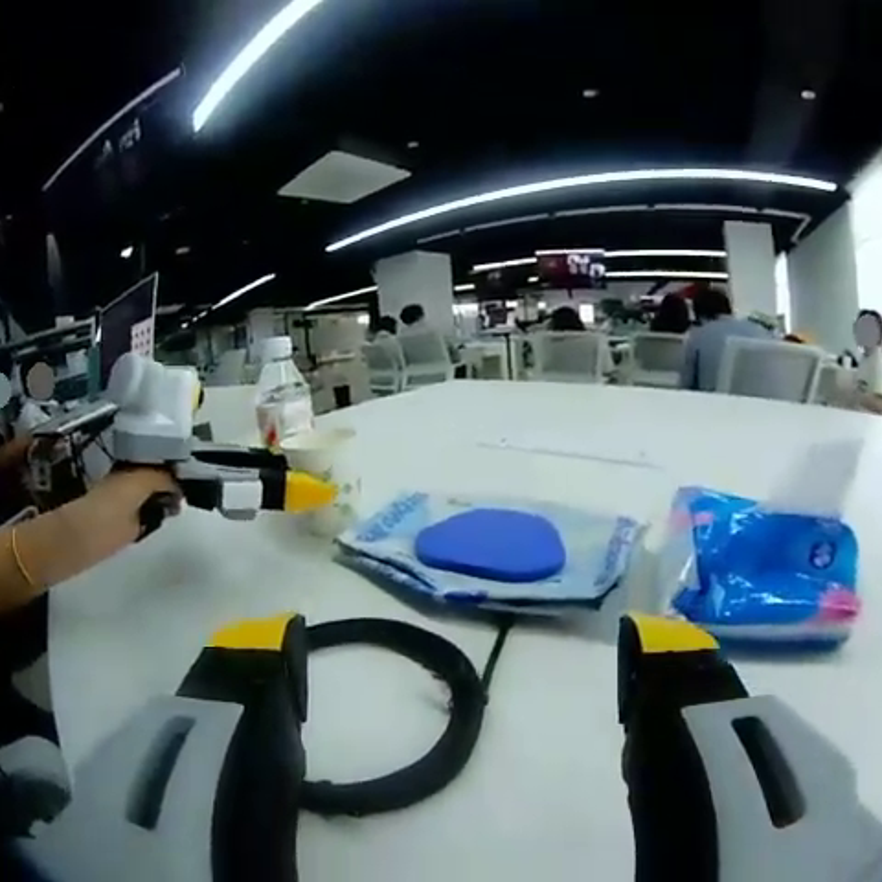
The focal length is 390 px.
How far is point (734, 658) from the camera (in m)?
0.147
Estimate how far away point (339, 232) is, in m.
4.658
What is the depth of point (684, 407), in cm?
71.8
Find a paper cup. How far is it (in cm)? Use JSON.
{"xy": [318, 451], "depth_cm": 31.4}
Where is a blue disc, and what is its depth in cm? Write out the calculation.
Location: (486, 542)
Endpoints: (416, 545), (561, 545)
Span in the image = 561 - 416 = 145 px
Actual span ≈ 10.5 cm
Depth = focal length · actual span / span in the image = 390 · 10.5 / 145 = 28.2 cm
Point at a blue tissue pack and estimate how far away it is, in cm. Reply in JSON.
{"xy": [756, 574], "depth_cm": 15.7}
